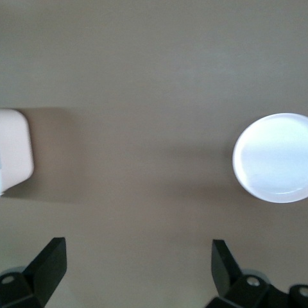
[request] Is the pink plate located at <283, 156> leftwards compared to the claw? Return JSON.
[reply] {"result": false}
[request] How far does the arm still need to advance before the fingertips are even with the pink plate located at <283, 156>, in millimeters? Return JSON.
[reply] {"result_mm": 347}
